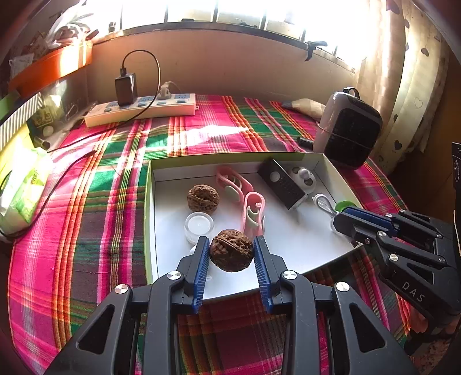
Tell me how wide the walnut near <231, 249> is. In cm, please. Somewhere near 2.8cm.
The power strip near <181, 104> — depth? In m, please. I'd estimate 0.306m.
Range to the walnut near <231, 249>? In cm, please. 10.5cm from the camera.
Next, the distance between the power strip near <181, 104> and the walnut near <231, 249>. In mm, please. Roughly 307mm in a straight line.
